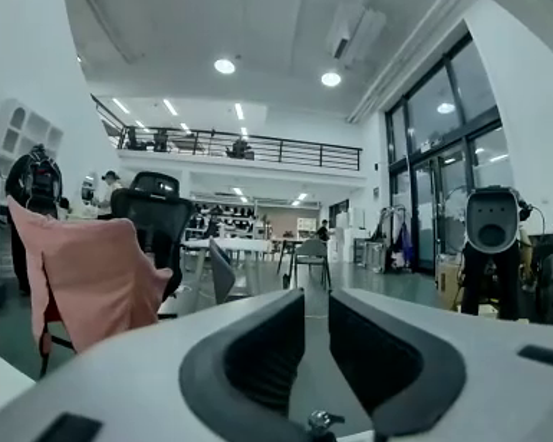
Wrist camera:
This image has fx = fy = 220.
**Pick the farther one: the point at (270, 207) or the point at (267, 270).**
the point at (270, 207)

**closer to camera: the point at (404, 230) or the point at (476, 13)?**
the point at (476, 13)

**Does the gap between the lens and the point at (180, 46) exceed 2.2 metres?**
yes

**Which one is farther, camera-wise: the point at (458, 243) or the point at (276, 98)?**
the point at (276, 98)

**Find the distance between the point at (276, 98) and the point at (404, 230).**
5.39 metres

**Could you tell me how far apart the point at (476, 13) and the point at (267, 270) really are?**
6.14 metres

